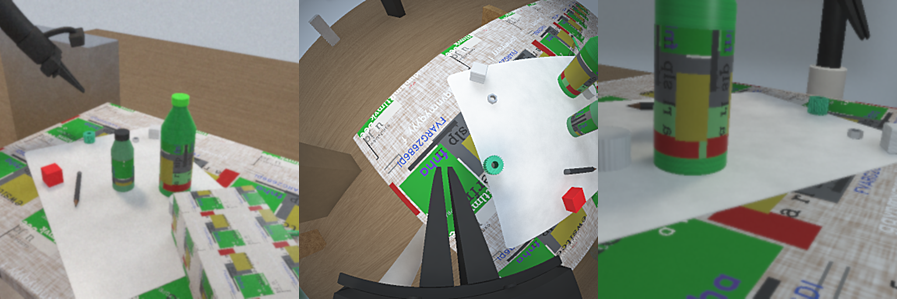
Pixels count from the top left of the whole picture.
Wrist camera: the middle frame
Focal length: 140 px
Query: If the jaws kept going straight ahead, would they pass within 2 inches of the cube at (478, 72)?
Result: no
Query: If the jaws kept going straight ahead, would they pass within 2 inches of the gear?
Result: no
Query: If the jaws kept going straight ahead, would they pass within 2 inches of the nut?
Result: no
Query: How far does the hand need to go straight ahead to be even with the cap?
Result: 4.7 inches
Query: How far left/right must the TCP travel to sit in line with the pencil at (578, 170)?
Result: 10.5 inches right
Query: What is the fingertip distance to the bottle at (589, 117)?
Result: 10.1 inches
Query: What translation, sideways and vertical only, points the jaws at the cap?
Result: 14.1 inches right, 3.9 inches up
